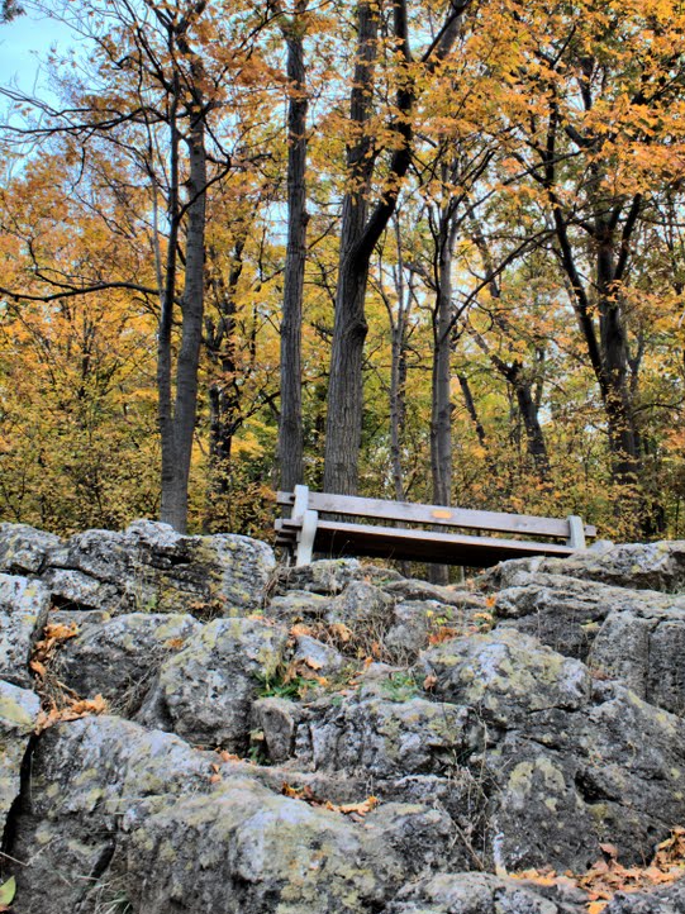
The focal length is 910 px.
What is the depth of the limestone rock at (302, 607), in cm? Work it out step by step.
Opposite edges: (269, 601), (325, 612)
Actual size ≈ 32.5 cm
Apparent size = √((325 - 269)² + (612 - 601)²) = 57 px
Distance from the camera = focal length × actual size / apparent size = 910 × 32.5 / 57 = 518.9 cm
